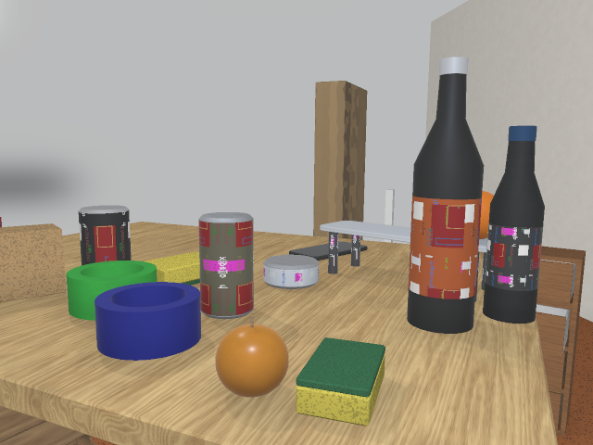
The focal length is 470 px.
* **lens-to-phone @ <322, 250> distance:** 93 cm
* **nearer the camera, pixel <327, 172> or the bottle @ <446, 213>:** The bottle @ <446, 213>
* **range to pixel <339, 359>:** 39 cm
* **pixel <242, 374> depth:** 36 cm
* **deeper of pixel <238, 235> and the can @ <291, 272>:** The can @ <291, 272>
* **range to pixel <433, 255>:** 52 cm
